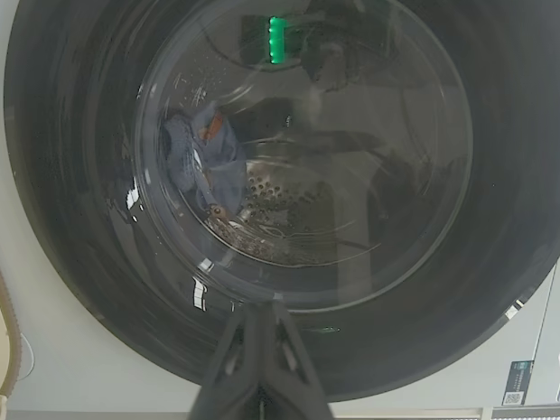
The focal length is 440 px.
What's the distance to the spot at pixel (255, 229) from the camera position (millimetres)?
451
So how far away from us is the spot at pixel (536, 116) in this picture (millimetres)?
355
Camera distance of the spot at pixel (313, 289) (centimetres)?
45.4
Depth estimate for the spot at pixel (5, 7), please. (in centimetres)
37.7
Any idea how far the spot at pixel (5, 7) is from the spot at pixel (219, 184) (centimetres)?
23.1
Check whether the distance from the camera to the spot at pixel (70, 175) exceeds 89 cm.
No
